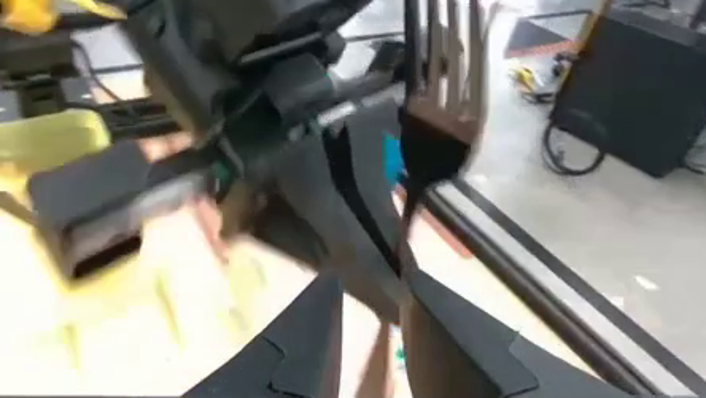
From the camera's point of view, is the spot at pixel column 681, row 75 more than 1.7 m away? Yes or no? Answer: yes
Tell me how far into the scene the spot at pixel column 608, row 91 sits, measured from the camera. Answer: 2.35 m
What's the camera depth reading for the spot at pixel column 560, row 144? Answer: 2.45 m
